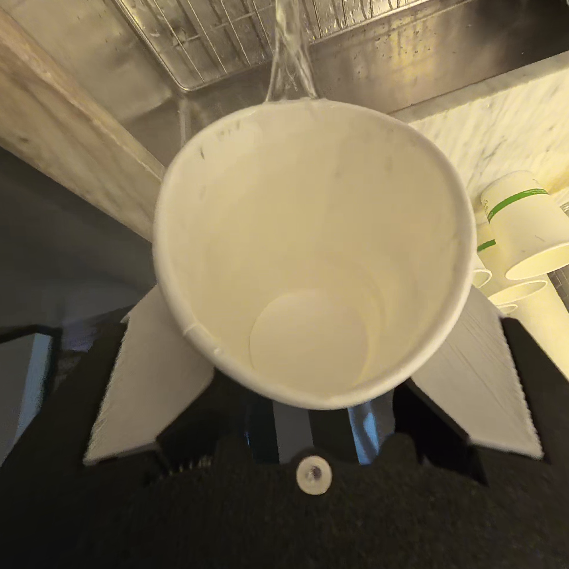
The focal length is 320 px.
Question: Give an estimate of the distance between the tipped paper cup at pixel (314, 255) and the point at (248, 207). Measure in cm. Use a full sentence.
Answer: The real-world distance between the tipped paper cup at pixel (314, 255) and the point at (248, 207) is approximately 3.8 cm.

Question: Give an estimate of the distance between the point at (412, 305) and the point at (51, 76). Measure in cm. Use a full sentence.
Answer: The real-world distance between the point at (412, 305) and the point at (51, 76) is approximately 26.2 cm.

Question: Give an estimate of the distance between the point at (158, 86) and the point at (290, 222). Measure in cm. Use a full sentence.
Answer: The real-world distance between the point at (158, 86) and the point at (290, 222) is approximately 35.6 cm.

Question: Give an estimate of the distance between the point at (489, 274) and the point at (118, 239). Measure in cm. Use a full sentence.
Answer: The real-world distance between the point at (489, 274) and the point at (118, 239) is approximately 181.7 cm.

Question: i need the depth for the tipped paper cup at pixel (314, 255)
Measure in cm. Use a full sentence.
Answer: Seen from the camera, the tipped paper cup at pixel (314, 255) lies at a depth of 14.1 cm.

